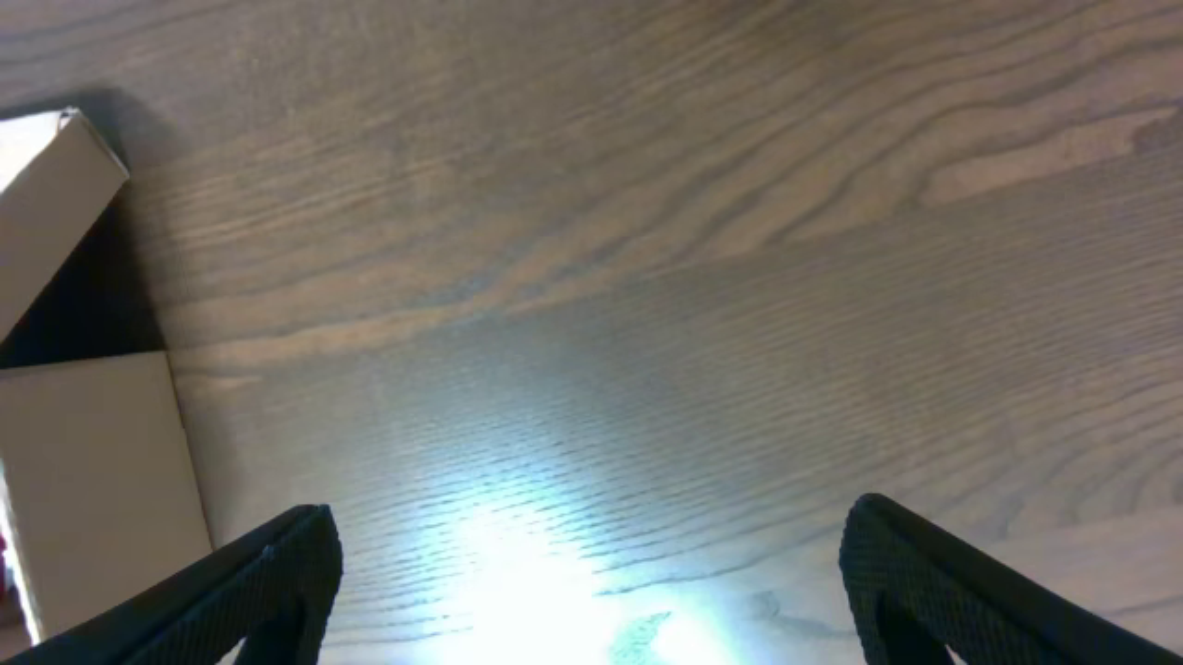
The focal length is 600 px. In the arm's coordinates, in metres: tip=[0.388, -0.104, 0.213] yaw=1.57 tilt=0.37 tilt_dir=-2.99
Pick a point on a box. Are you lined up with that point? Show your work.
Box: pixel (104, 532)
Going straight down, the gripper lands at: (613, 370)
Error right in the picture ≈ -0.237 m
Error up in the picture ≈ -0.073 m
Picture right, in the arm's axes = (cos(yaw), sin(yaw)) = (cos(1.57), sin(1.57)) = (0.001, 1.000)
Picture up, in the arm's axes = (-sin(yaw), cos(yaw)) = (-1.000, 0.001)
Move = error right · picture right + error up · picture up = -0.237 · (0.001, 1.000) + (-0.073) · (-1.000, 0.001) = (0.073, -0.237) m
New position = tip + move = (0.388, -0.104) + (0.073, -0.237) = (0.461, -0.341) m
Distance to move = √(0.073² + (-0.237)²) = 0.248 m
Lined up (within 0.02 m)? 0.248 ≥ 0.02, so no
